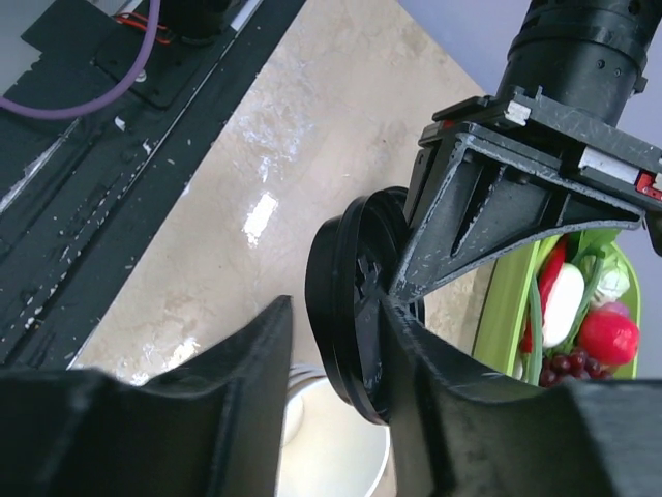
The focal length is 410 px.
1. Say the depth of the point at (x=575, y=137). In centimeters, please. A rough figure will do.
16 centimetres
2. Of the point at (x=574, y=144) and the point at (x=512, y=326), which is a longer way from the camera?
the point at (x=512, y=326)
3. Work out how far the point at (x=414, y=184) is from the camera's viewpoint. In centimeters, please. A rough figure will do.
21 centimetres
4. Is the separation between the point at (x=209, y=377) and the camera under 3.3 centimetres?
no
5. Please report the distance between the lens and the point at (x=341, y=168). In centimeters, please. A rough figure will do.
48 centimetres
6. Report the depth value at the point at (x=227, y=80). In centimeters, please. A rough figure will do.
42 centimetres
